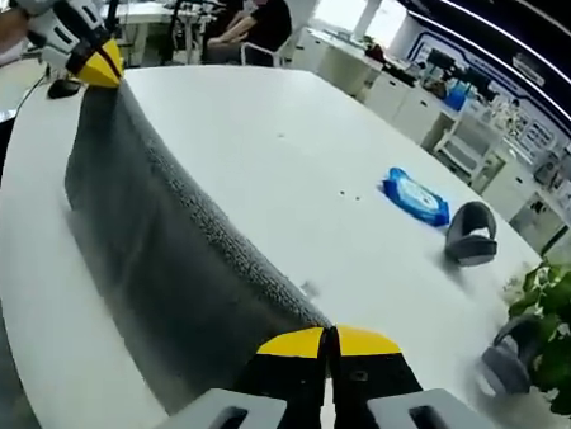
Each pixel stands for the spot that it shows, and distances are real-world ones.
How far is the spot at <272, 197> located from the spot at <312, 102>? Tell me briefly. 53.8 cm or so.
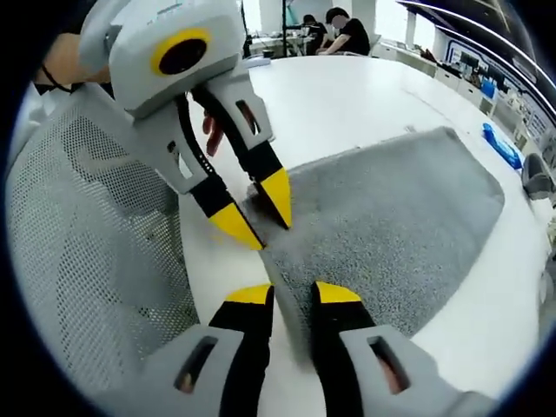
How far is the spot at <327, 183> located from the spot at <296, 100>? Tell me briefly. 22.0 cm or so.
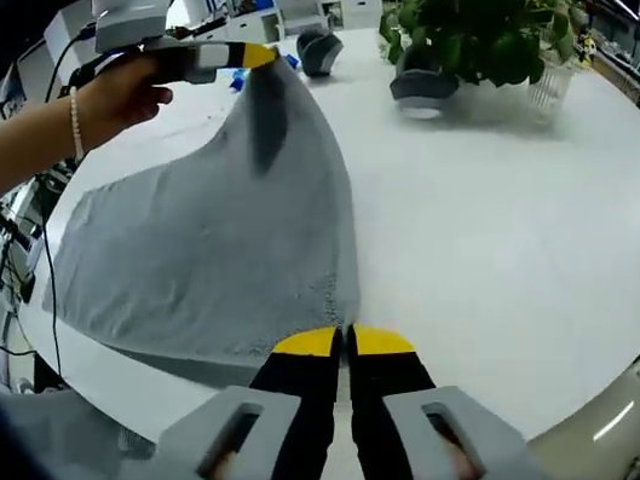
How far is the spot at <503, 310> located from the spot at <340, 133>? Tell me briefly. 32.3 cm or so.
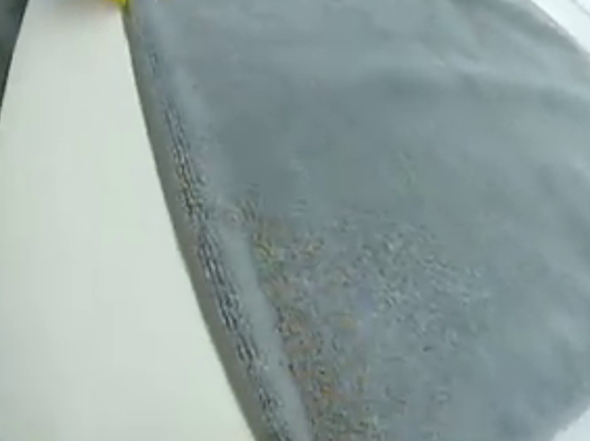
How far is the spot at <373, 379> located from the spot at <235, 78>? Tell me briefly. 14.8 cm or so.
